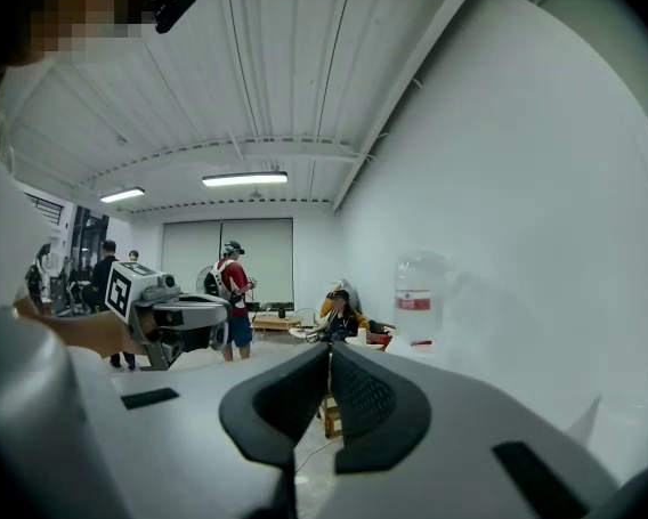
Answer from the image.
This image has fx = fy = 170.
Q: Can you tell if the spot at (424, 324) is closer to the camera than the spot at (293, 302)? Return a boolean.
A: true
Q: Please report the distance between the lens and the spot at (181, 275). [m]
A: about 4.12 m
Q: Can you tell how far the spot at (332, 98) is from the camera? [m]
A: about 1.39 m
